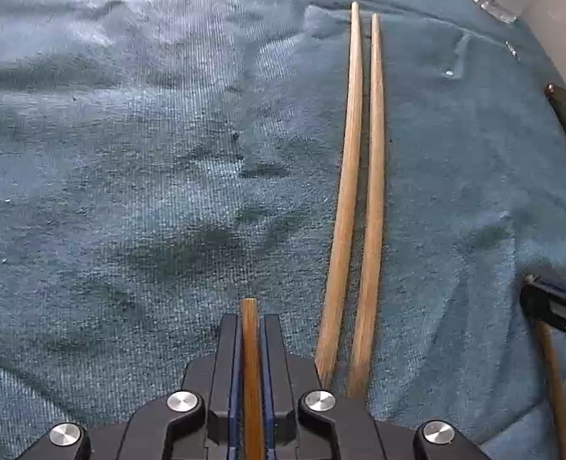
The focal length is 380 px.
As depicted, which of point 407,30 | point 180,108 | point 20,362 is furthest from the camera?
point 407,30

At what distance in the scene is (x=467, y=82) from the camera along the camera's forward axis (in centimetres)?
24.0

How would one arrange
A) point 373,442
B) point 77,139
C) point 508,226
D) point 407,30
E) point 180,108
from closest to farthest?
point 373,442, point 77,139, point 180,108, point 508,226, point 407,30

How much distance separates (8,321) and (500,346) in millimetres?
214

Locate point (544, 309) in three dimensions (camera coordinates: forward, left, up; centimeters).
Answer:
(16.4, -13.9, -4.1)

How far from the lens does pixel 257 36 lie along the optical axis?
188 millimetres

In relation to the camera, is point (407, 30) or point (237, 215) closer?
point (237, 215)

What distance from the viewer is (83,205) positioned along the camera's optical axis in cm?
12.7

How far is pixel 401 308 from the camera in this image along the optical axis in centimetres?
15.3

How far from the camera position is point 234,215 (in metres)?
0.145

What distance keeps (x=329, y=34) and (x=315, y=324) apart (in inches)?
6.63

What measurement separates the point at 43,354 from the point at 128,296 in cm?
3.7

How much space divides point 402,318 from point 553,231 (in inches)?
6.09

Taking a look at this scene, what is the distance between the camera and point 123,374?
0.111 meters

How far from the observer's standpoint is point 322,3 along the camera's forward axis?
22.0 centimetres

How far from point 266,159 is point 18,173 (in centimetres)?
10.3

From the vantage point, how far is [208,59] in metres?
0.171

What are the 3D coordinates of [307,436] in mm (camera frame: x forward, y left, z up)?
(74, -6, -45)

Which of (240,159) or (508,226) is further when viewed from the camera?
(508,226)

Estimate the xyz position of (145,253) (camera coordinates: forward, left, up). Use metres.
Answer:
(0.128, 0.048, -0.008)

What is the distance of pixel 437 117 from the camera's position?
0.688 ft

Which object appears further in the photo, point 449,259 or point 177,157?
point 449,259

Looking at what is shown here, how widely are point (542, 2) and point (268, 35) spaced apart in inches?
21.46
